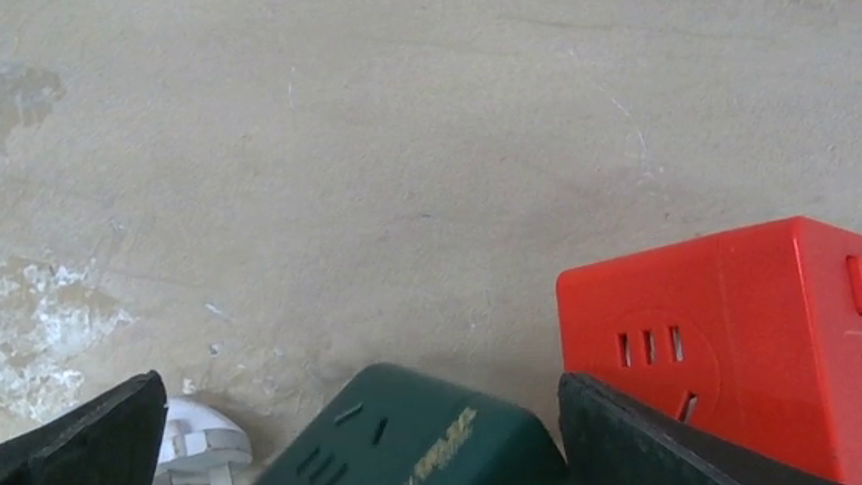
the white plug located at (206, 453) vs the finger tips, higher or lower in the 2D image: lower
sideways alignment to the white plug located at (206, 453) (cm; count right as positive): -4.3
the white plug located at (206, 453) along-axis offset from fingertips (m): 0.008
